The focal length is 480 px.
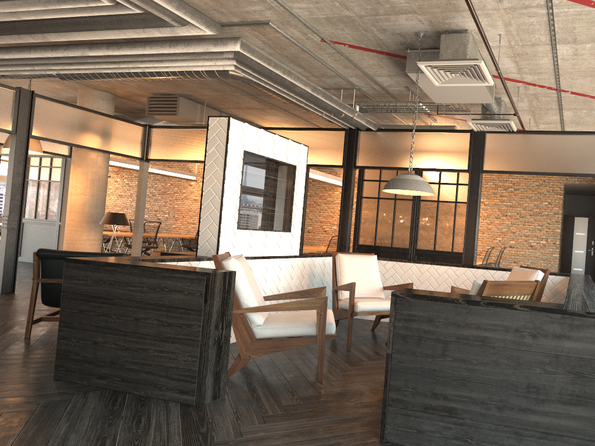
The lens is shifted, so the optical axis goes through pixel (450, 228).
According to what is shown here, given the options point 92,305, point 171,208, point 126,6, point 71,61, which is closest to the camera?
point 92,305

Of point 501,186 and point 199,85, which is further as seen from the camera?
point 501,186

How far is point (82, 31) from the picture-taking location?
4179 mm

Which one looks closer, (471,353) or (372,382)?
(471,353)

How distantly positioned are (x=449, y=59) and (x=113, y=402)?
3605mm

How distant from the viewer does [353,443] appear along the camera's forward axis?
2.61m

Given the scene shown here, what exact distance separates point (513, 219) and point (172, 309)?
909 centimetres

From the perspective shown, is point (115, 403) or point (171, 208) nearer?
point (115, 403)

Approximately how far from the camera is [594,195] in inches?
528

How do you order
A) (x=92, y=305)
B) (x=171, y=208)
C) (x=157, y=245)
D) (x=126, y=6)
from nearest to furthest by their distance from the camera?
(x=92, y=305) < (x=126, y=6) < (x=157, y=245) < (x=171, y=208)

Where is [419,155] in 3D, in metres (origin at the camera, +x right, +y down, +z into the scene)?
(-0.47, -1.07, 7.13)

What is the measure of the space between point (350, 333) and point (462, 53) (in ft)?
9.57

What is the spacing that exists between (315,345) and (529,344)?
2930mm

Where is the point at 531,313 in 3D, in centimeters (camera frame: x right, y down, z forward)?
(42, 44, 249)

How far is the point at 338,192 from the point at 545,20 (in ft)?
30.6

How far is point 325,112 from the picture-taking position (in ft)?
21.3

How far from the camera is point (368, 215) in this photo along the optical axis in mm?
8431

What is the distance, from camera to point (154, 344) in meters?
3.07

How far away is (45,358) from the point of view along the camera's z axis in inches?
147

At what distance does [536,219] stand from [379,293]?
21.5 feet

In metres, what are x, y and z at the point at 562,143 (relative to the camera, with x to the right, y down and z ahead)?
(1.52, -1.15, 6.62)

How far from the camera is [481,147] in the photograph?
22.6 feet

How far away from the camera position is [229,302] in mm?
3170
